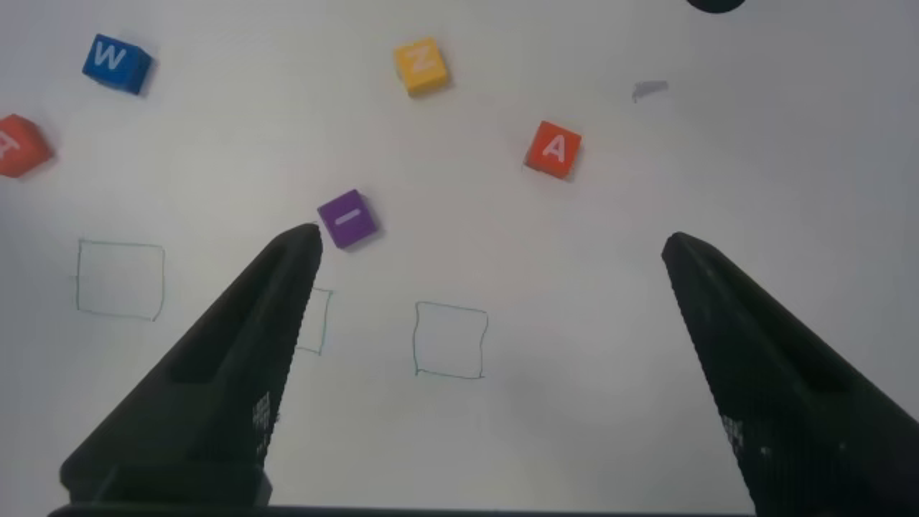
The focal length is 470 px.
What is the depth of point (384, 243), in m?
0.326
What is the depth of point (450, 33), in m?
0.338
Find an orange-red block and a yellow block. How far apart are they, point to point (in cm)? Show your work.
Orange-red block: at (556, 142), depth ≈ 32.1 cm
Yellow block: at (420, 62), depth ≈ 32.0 cm
Gap across the image ≈ 10.9 cm
Depth gap = 32.1 − 32.0 = 0.1 cm
Distance = √(gap across the image² + depth gap²) = √(10.9² + 0.1²) = 10.9 cm
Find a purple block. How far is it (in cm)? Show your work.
Pixel: (349, 223)
Edges: (337, 199), (358, 240)
Size in pixels = √((358 − 337)² + (240 − 199)²) = 46 px
True size ≈ 3.0 cm
Depth = focal length × true size ÷ size in pixels = 470 × 3.0 ÷ 46 = 30.7 cm
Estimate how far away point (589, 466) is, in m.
0.323
